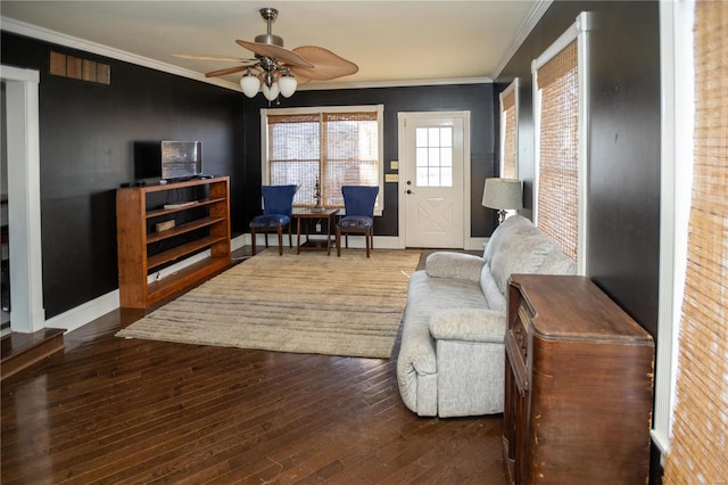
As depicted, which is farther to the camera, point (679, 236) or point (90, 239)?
point (90, 239)

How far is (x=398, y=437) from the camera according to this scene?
2574 mm

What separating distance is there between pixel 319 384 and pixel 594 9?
2.53 meters

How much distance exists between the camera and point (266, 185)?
26.6ft

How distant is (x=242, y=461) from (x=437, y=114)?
615 centimetres

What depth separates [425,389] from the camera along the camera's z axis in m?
2.73

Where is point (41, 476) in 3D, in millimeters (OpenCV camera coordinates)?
(-1411, 1023, 2277)

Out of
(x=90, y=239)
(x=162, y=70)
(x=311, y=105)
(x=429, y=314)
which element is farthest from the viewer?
(x=311, y=105)

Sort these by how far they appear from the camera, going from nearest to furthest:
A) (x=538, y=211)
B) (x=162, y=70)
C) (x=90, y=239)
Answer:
(x=538, y=211)
(x=90, y=239)
(x=162, y=70)

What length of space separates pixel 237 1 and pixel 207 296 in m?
2.83

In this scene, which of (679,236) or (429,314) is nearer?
(679,236)

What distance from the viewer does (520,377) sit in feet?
6.26

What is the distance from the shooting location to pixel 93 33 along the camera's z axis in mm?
4336

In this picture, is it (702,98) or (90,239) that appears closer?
(702,98)

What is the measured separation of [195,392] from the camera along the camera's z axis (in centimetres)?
311

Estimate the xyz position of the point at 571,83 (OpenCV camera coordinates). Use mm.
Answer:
(1201, -918, 3010)

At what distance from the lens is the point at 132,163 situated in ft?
17.4

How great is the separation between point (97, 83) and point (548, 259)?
4.25 m

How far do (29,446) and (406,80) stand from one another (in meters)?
6.28

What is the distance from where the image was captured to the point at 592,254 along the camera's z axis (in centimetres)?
256

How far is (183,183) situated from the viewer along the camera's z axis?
18.6ft

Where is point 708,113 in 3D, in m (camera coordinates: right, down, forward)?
(0.97, -0.37, 1.47)

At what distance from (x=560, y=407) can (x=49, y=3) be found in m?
3.98
